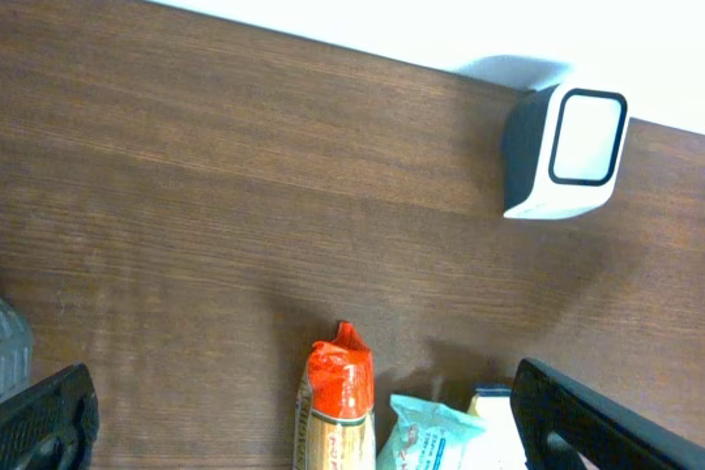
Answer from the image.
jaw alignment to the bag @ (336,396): Right: 0.9 inches / down: 7.3 inches.
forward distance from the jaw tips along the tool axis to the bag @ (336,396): 6.8 inches.
